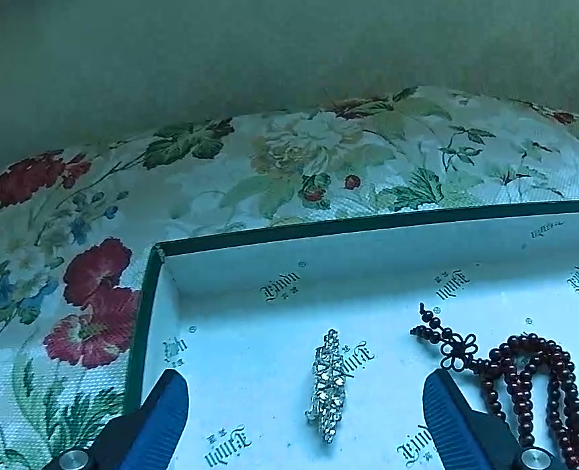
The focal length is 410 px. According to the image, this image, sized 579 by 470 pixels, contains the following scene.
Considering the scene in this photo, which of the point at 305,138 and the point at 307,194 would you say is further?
the point at 305,138

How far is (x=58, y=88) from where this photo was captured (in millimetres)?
337

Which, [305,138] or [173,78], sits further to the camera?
[173,78]

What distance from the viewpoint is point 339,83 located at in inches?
14.56

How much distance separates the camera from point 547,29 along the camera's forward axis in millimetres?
321

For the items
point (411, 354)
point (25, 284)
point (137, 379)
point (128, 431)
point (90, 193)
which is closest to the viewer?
point (128, 431)

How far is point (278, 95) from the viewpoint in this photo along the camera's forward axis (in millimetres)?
377

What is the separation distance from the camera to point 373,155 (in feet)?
0.81

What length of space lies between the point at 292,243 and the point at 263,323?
3.7 cm

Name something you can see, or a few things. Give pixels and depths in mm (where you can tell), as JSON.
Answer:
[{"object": "rhinestone hair clip", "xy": [329, 385], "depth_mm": 145}, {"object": "shallow white-lined box", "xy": [240, 269], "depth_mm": 175}, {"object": "dark red bead string", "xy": [522, 381]}]

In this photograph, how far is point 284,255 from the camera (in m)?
0.17

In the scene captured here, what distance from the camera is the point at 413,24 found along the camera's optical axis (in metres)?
0.33

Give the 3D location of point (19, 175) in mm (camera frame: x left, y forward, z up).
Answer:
(249, 321, 60)

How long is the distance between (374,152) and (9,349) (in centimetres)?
24.1

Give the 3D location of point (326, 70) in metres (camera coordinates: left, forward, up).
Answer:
(-0.033, 0.361, 0.153)

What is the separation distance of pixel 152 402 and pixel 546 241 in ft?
0.60

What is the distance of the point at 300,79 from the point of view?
36.6 cm

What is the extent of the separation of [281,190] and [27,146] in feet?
0.99
